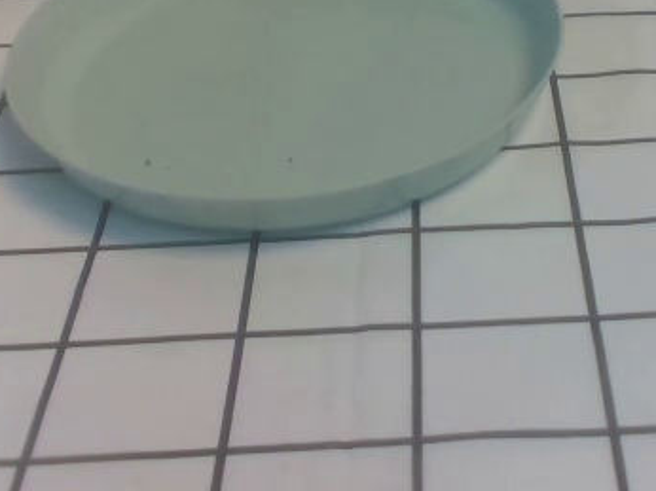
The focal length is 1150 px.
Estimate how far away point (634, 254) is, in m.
0.349
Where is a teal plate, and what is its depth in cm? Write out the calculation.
Pixel: (309, 67)
Endpoints: (6, 70), (548, 70)
Size in the image = 548 - 6 = 542 px
Actual size ~ 18.8 cm
Depth = focal length * actual size / size in the image = 1150 * 18.8 / 542 = 39.9 cm
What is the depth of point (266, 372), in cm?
31.7
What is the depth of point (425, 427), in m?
0.301
